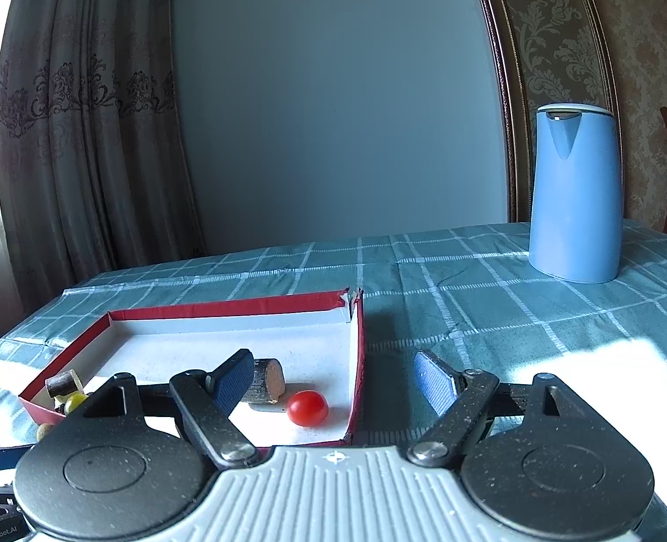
Which of pixel (x=516, y=447) or pixel (x=543, y=199) is the shorter distance from the camera?
A. pixel (x=516, y=447)
B. pixel (x=543, y=199)
Answer: A. pixel (x=516, y=447)
depth from camera for pixel (x=70, y=231)
A. 120.0 in
B. 60.2 in
C. 30.2 in
Answer: C. 30.2 in
Does pixel (x=216, y=140) lie beyond 20 in of the camera?
A. No
B. Yes
Answer: B. Yes
I'd like the distance from the camera to pixel (x=168, y=252).
A. 96.6 in
B. 191.7 in
C. 48.7 in
D. 24.6 in
Answer: C. 48.7 in
what is distance of pixel (x=180, y=329) to the camera
A. 13.8 in
B. 9.5 in
Answer: A. 13.8 in
the camera and pixel (x=356, y=304) more than 5 in apart?
A. Yes
B. No
Answer: A. Yes
How far apart, point to point, are pixel (x=356, y=304) and pixel (x=168, y=252)?
A. 88.4 in
B. 170.1 in
C. 45.9 in
D. 327.6 in
Answer: C. 45.9 in
